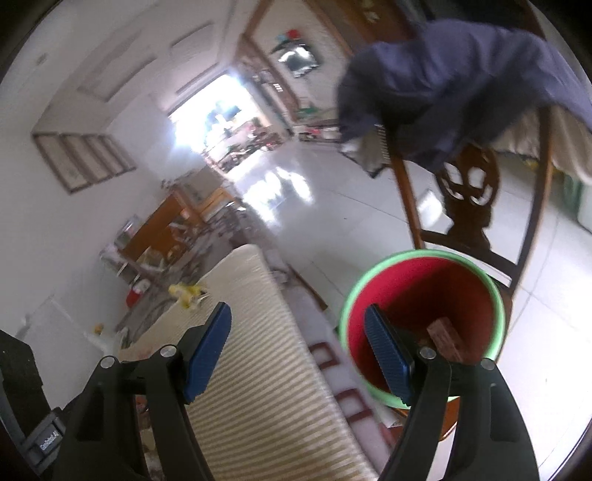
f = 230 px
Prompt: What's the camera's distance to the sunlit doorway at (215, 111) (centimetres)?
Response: 413.7

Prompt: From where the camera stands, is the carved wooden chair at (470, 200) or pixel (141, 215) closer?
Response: carved wooden chair at (470, 200)

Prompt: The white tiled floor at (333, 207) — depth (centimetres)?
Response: 185.9

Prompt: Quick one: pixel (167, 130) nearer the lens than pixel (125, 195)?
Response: no

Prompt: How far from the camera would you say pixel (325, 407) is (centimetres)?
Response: 18.7

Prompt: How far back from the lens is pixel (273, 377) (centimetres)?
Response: 24.9

